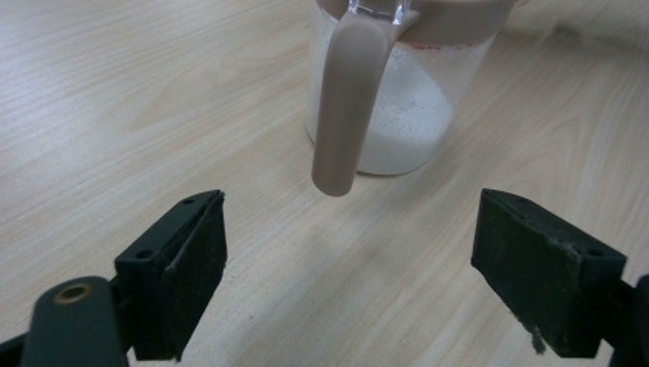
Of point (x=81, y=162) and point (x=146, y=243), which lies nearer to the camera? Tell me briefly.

Measured from the camera, the closer of point (x=81, y=162) and point (x=146, y=243) is point (x=146, y=243).

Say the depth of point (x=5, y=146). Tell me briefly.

Point (x=5, y=146) lies at roughly 16.8 cm from the camera.

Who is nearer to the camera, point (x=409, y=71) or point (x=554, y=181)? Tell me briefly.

Comparing point (x=409, y=71) with point (x=554, y=181), the nearer to the camera is point (x=409, y=71).

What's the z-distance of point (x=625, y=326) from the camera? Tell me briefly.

Point (x=625, y=326) sits 6.0 cm from the camera.

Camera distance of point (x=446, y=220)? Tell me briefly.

Looking through the camera, point (x=446, y=220) is about 16.3 cm away.

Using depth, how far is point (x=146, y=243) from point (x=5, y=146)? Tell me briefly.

A string stretched from point (x=146, y=243) to point (x=5, y=146) would measure 16.5 cm.

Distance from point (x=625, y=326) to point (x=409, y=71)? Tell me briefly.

Point (x=409, y=71) and point (x=625, y=326) are 9.7 cm apart.

